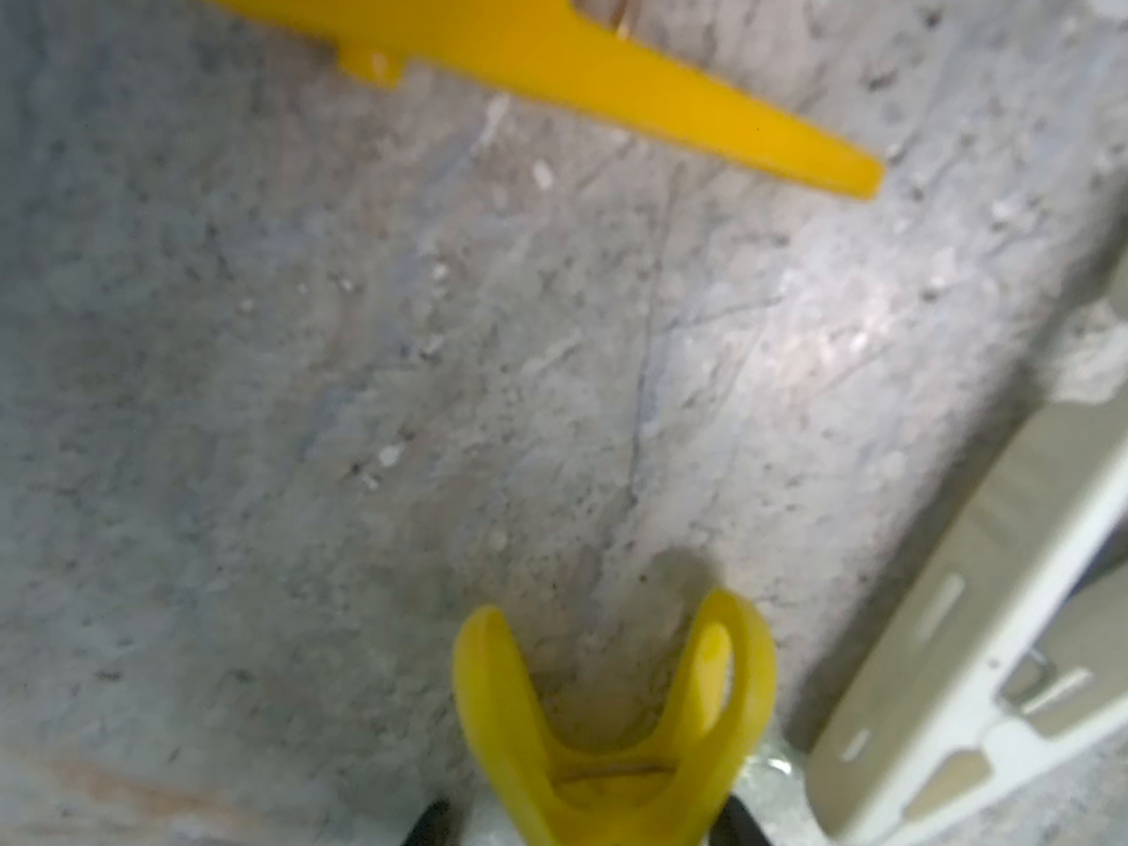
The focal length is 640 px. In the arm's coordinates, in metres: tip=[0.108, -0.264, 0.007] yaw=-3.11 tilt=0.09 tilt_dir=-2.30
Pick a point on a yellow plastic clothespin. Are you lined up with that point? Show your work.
Yellow plastic clothespin: pixel (611, 768)
Going straight down, the gripper lands at: (583, 821)
Error right in the picture ≈ 0.003 m
Error up in the picture ≈ 0.014 m
Picture right, in the arm's axes = (cos(yaw), sin(yaw)) = (cos(-3.11), sin(-3.11)) = (-1.000, -0.032)
Picture up, in the arm's axes = (-sin(yaw), cos(yaw)) = (0.032, -1.000)
Move = error right * picture right + error up * picture up = 0.003 * (-1.000, -0.032) + 0.014 * (0.032, -1.000) = (-0.003, -0.014) m
Goal = tip + move = (0.108, -0.264) + (-0.003, -0.014) = (0.105, -0.278) m
Length of the move = sqrt((-0.003)^2 + (-0.014)^2) = 0.014 m
Lined up (within 0.02 m)? 0.014 < 0.02, so yes
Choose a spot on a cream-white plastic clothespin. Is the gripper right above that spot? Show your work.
Cream-white plastic clothespin: pixel (1065, 569)
Going straight down, the gripper lands at: (583, 821)
Error right in the picture ≈ 0.051 m
Error up in the picture ≈ 0.047 m
Picture right, in the arm's axes = (cos(yaw), sin(yaw)) = (cos(-3.11), sin(-3.11)) = (-1.000, -0.032)
Picture up, in the arm's axes = (-sin(yaw), cos(yaw)) = (0.032, -1.000)
Move = error right * picture right + error up * picture up = 0.051 * (-1.000, -0.032) + 0.047 * (0.032, -1.000) = (-0.049, -0.049) m
Goal = tip + move = (0.108, -0.264) + (-0.049, -0.049) = (0.059, -0.313) m
Length of the move = sqrt((-0.049)^2 + (-0.049)^2) = 0.069 m
Lined up (within 0.02 m)? 0.069 >= 0.02, so no
